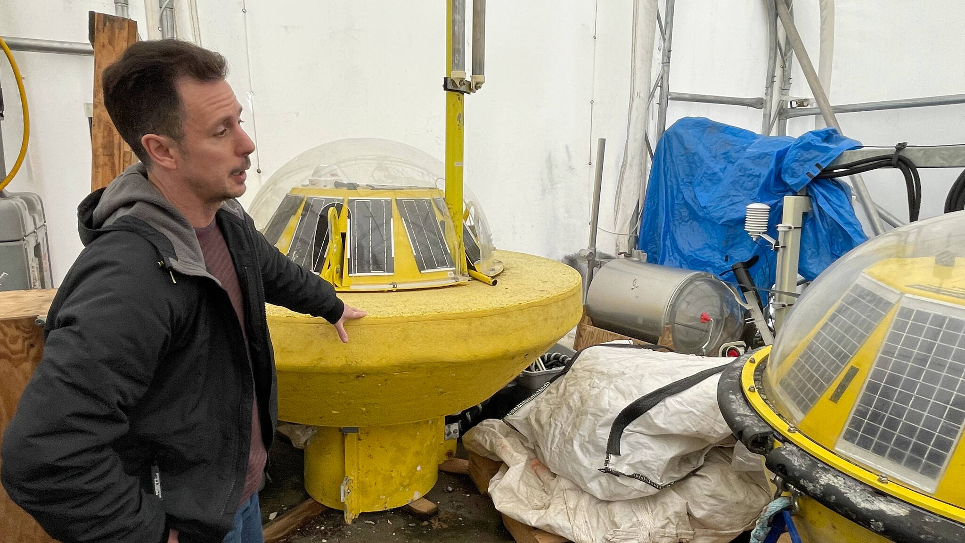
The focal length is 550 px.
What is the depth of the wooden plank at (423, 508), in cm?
235.9
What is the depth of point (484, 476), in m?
2.514
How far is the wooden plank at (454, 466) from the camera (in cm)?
273.2
